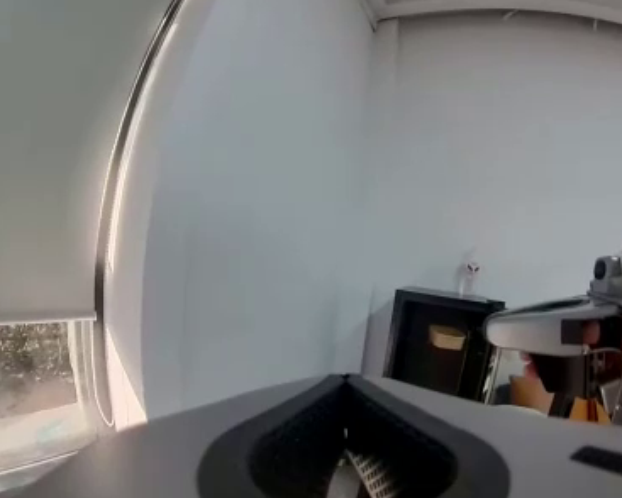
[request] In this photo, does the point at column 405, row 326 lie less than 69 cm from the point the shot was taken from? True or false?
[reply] False.
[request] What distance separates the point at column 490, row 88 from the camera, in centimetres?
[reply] About 103 cm from the camera.
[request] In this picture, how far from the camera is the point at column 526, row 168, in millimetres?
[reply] It's 945 mm away.
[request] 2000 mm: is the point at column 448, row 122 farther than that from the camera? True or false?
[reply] False.
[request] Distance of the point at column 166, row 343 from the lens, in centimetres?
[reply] About 50 cm.
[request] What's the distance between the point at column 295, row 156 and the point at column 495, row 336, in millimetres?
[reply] Roughly 778 mm in a straight line.
